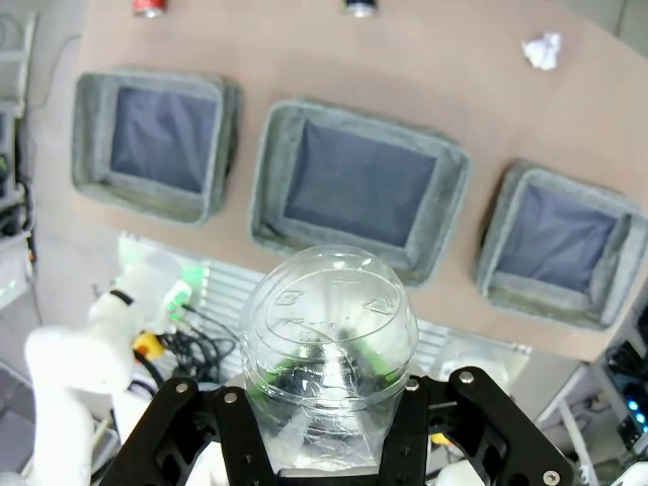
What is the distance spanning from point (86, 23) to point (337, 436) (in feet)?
2.556

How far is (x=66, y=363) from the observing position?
499 millimetres

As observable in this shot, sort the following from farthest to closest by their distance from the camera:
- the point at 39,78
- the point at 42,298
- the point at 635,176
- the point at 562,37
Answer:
1. the point at 42,298
2. the point at 39,78
3. the point at 635,176
4. the point at 562,37

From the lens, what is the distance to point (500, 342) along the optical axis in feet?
2.655

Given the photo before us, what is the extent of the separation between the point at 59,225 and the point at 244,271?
1.674m

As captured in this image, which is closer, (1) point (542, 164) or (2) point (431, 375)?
(1) point (542, 164)

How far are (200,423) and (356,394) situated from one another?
50 millimetres

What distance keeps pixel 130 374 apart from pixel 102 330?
9.0 cm

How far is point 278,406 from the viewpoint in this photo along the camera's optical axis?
10.4cm

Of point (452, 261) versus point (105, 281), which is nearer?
point (452, 261)

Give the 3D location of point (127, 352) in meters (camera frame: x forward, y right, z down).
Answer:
(0.579, -0.345, 0.178)

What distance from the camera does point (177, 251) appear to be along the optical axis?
0.822 m

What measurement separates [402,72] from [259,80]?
0.711ft

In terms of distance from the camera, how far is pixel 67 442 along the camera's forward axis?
47.5cm

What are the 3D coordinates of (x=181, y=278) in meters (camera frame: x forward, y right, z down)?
(0.845, -0.335, 0.064)

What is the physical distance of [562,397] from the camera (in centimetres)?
170.7

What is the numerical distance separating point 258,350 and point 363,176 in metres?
0.478

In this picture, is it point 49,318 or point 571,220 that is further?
point 49,318

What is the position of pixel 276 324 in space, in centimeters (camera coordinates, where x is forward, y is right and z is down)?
(11.7, -1.4, 2.3)

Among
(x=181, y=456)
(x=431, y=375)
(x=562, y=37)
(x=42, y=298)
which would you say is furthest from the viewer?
(x=42, y=298)

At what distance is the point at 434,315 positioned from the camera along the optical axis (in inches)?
25.34

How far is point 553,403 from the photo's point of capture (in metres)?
1.741

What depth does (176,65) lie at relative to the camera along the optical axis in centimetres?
52.8
